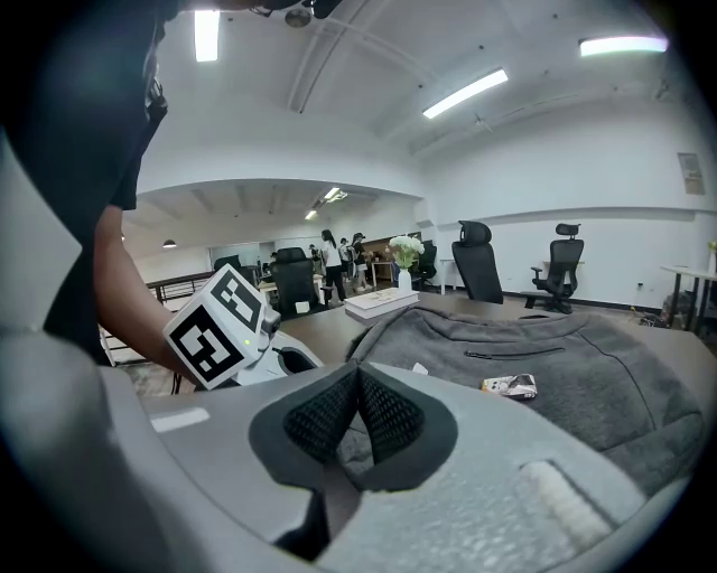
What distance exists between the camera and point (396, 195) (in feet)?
10.07

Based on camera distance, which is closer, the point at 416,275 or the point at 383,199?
the point at 416,275

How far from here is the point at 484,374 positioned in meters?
0.19

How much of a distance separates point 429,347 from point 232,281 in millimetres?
286

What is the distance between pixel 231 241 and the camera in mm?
3669

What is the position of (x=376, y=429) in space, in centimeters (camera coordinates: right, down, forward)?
(1.0, 8.2, 7.6)

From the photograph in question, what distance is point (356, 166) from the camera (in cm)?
244.4

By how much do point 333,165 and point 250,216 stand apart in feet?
9.54

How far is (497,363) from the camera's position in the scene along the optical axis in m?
0.20

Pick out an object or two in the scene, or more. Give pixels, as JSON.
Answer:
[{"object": "backpack", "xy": [560, 382]}]

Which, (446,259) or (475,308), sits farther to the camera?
(446,259)

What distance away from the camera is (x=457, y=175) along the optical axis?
8.706ft

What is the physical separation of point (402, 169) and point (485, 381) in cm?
370.2

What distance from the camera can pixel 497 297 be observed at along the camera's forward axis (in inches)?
37.05

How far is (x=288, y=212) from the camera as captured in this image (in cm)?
431.3

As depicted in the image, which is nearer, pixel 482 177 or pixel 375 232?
pixel 482 177

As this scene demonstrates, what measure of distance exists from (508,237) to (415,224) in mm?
2021

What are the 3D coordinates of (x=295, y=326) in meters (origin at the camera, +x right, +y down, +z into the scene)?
(-0.213, 0.152, 0.543)
